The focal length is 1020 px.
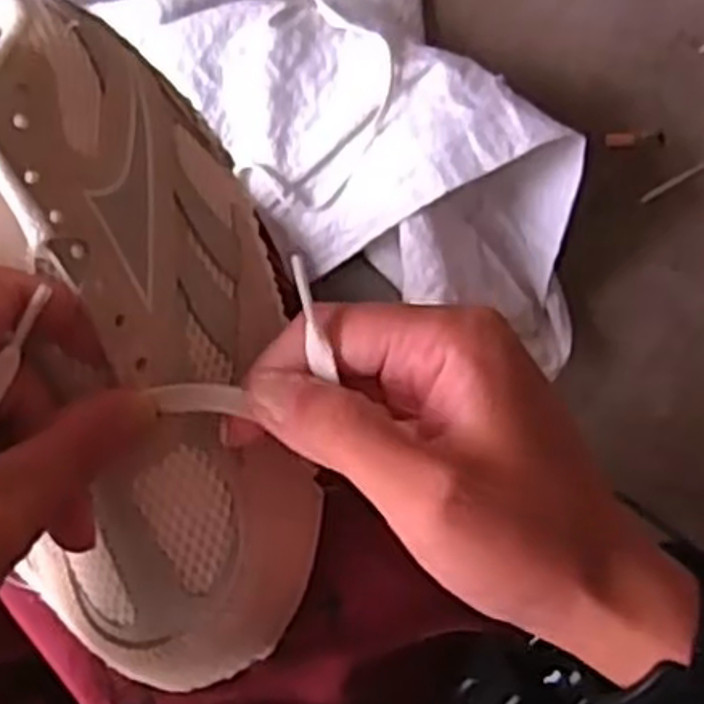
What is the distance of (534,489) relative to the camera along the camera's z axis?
279 millimetres

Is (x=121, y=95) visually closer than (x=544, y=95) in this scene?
Yes

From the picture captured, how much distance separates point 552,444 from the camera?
28.8cm

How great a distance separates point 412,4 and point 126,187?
60.4 cm

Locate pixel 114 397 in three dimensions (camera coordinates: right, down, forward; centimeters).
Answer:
(-6.6, 1.3, 28.2)

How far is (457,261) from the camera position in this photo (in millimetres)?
808

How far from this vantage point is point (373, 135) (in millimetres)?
792

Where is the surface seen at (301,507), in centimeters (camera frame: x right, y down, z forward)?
(-1.7, 5.0, 33.1)

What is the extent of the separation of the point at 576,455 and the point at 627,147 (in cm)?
64.7

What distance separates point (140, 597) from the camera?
1.021ft

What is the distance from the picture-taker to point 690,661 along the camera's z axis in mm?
284

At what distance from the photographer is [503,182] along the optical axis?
843mm

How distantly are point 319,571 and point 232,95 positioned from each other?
0.528m

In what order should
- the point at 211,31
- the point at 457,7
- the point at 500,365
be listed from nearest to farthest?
1. the point at 500,365
2. the point at 211,31
3. the point at 457,7

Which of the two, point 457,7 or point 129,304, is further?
point 457,7

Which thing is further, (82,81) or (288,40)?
(288,40)

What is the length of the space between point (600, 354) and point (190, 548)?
639 millimetres

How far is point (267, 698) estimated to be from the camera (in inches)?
13.47

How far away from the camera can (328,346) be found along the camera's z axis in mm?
293

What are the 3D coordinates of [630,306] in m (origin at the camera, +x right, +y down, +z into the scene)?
(0.235, -0.039, 0.891)

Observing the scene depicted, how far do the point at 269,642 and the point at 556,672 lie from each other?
92 mm

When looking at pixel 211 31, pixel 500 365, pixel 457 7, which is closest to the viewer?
pixel 500 365

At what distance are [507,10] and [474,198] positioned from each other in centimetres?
16.0
